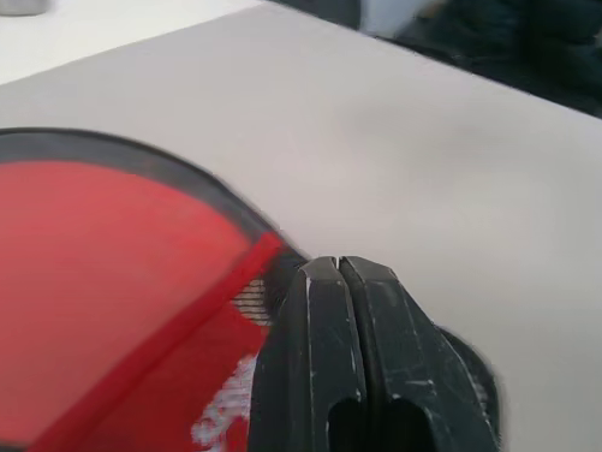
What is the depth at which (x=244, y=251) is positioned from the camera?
22.6 cm

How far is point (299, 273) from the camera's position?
82 mm

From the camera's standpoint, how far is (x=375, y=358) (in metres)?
0.064

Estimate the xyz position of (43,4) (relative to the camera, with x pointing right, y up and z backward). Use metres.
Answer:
(-0.248, 0.215, -0.452)

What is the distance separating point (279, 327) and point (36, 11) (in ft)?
1.639

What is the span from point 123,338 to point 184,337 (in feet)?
0.081

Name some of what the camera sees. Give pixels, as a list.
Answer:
- dark jacket (552, 25)

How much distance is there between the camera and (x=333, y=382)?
0.060 metres

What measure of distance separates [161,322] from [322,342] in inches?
5.16

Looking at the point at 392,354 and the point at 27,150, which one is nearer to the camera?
the point at 392,354

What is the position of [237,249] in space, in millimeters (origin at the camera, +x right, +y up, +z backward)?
(-31, -12, -230)

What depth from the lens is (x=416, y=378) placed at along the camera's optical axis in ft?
0.204

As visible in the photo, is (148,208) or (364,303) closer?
(364,303)

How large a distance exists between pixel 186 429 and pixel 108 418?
0.077 ft

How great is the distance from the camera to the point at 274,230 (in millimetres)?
249

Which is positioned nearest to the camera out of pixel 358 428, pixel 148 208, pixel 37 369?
pixel 358 428

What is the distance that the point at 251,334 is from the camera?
0.175 metres

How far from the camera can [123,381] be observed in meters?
0.150
